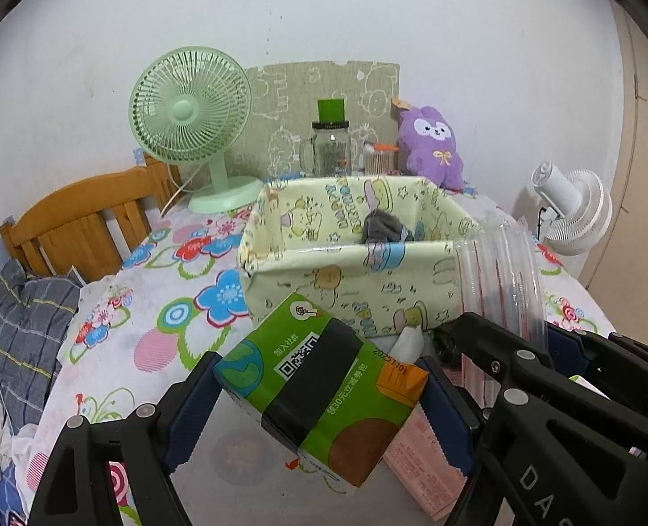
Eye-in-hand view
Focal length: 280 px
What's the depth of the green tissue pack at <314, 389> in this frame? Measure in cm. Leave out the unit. 9.2
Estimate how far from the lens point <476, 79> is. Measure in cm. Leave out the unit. 52.9
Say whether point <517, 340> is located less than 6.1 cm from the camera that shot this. No.
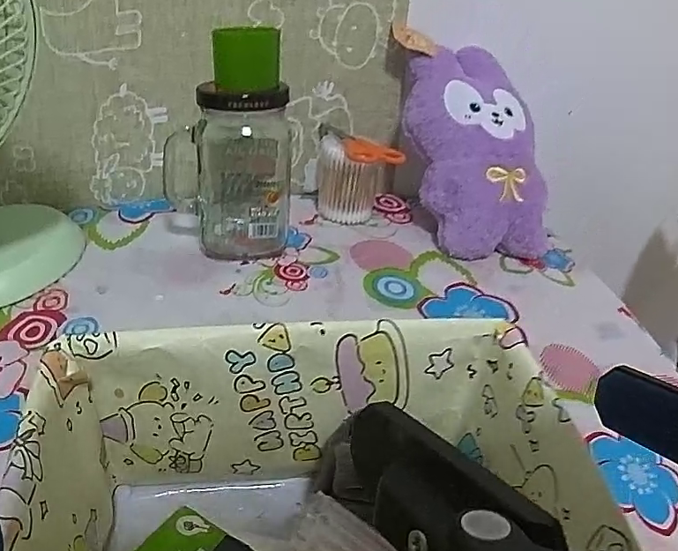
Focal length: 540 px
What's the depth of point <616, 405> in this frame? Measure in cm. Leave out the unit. 14.3
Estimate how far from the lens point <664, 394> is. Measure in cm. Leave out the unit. 12.9
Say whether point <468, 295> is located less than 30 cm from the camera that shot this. No.
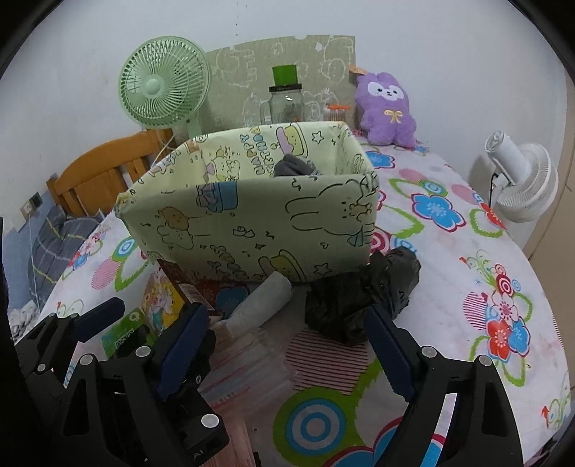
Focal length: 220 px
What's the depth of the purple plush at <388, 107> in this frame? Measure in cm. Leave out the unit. 38.3
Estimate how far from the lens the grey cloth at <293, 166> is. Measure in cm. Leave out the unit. 22.7
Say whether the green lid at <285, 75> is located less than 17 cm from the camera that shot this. No.
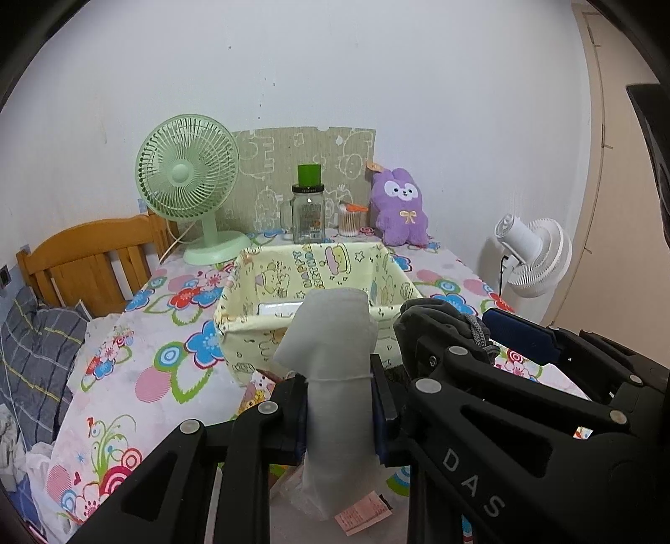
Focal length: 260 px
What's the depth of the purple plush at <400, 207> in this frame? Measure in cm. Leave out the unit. 58.7
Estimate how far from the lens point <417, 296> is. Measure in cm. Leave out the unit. 24.2
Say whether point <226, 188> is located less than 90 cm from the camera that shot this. Yes.
